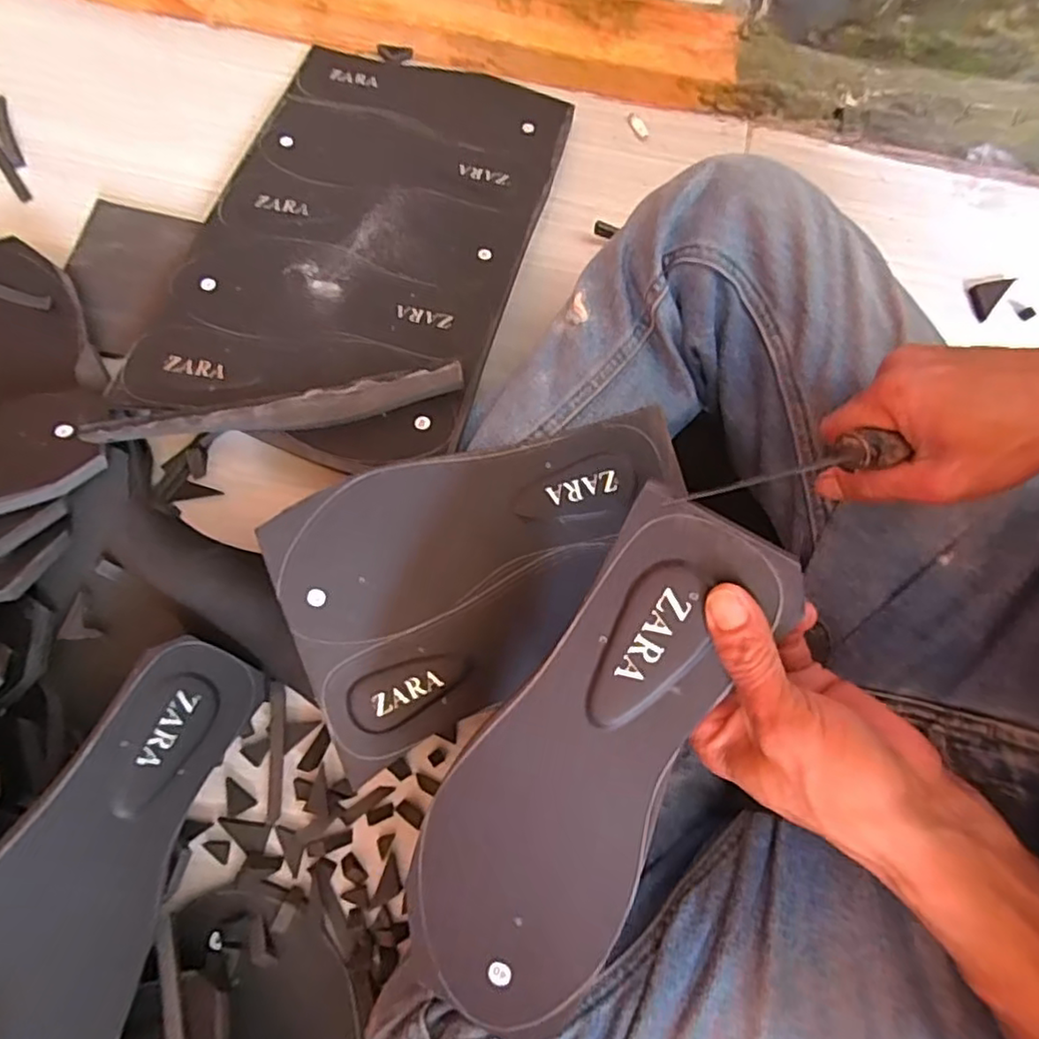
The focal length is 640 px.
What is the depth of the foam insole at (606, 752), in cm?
28.8
